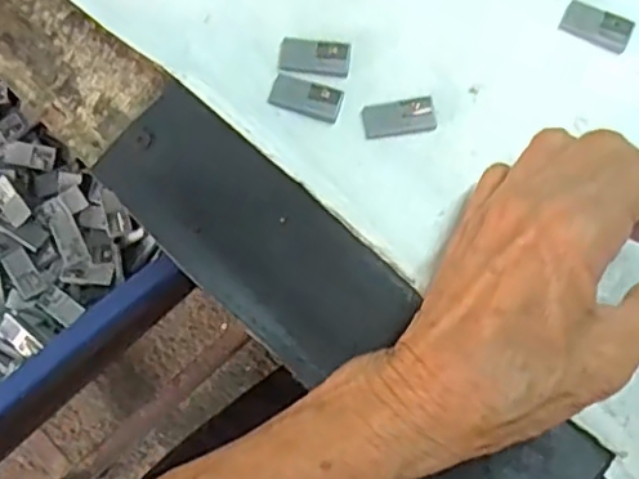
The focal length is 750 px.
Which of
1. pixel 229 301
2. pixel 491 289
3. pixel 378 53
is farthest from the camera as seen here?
pixel 378 53

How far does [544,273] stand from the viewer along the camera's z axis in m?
0.208

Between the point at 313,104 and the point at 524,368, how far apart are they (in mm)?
138

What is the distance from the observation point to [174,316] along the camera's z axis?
0.950 metres

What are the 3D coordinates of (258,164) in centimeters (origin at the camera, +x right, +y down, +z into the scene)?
(-2.3, -2.8, 28.1)

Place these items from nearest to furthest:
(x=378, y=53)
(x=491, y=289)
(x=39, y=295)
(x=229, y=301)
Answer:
1. (x=491, y=289)
2. (x=229, y=301)
3. (x=378, y=53)
4. (x=39, y=295)

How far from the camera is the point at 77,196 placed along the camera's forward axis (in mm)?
417

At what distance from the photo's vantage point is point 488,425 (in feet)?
0.692

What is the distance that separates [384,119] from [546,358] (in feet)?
0.409

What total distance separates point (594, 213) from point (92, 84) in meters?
0.203

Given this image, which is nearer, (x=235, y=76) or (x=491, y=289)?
(x=491, y=289)

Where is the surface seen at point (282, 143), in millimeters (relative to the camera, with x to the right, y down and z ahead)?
(-14, -37, 284)

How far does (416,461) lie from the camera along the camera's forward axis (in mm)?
215

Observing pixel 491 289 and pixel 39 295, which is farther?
pixel 39 295

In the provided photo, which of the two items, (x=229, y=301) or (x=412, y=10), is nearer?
(x=229, y=301)

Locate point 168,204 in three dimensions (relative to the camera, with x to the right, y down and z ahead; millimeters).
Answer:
(-57, -13, 282)

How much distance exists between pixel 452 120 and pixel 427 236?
5.1cm

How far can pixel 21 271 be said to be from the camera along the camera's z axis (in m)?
0.409

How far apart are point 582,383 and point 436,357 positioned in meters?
0.043

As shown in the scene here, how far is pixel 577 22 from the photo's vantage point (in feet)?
0.998

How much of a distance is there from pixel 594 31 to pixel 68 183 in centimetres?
28.1

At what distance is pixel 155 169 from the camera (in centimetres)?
28.4

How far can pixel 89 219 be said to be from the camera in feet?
1.373
